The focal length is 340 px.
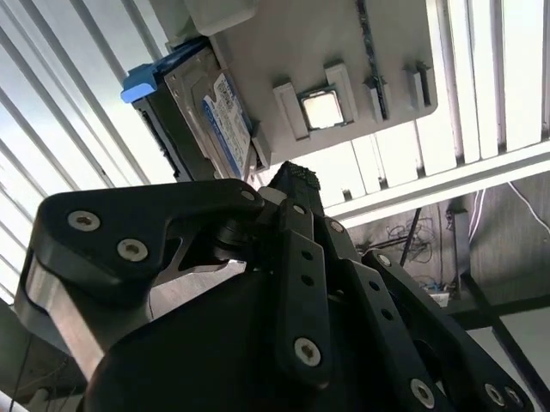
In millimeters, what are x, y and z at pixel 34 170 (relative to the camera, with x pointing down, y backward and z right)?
(-37, -368, -260)

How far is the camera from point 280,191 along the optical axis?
0.457 ft

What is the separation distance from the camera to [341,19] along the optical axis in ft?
0.901

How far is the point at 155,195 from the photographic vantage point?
0.092 m

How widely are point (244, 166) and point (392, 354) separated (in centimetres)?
19.6

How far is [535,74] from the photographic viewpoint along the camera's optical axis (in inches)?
11.88

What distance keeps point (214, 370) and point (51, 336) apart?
0.047m

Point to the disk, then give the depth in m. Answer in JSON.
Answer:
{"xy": [202, 112], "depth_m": 0.196}

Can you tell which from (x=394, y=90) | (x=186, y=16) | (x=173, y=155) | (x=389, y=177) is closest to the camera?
(x=173, y=155)

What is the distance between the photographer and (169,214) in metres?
0.088

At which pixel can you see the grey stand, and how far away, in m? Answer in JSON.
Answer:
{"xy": [344, 43], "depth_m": 0.284}

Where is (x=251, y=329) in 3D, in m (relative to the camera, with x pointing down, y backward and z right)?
(0.026, -0.072, -0.005)

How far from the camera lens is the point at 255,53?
0.290 metres

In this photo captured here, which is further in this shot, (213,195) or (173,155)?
(173,155)

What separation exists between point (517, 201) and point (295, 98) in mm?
1411

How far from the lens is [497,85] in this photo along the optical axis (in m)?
0.309

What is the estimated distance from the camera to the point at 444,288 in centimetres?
159.3

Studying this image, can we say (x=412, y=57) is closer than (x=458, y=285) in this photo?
Yes

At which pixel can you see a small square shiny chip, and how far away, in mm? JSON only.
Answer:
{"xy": [322, 109], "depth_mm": 307}

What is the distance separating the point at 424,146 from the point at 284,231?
0.290 meters
